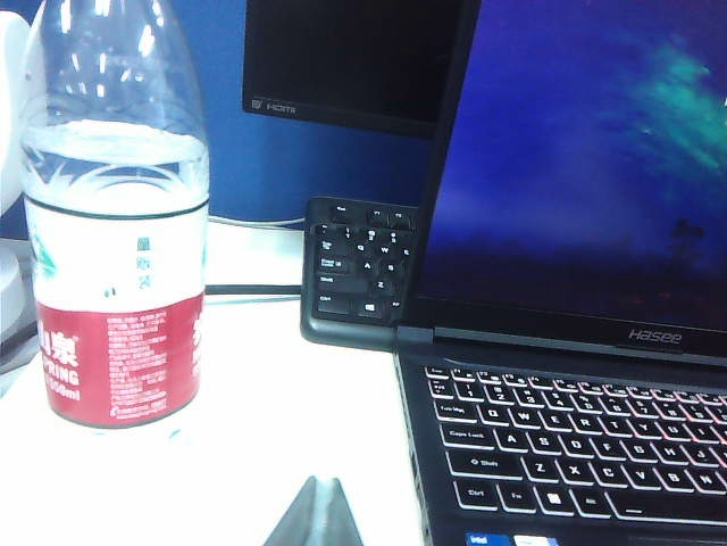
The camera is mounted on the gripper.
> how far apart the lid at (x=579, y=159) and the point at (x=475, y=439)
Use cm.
16.5 cm
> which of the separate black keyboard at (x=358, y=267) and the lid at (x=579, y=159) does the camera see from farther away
the separate black keyboard
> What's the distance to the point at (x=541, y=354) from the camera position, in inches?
13.2 in
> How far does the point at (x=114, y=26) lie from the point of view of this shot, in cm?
16.5 cm
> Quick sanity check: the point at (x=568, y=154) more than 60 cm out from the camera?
no
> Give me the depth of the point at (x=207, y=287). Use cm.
38.5 cm
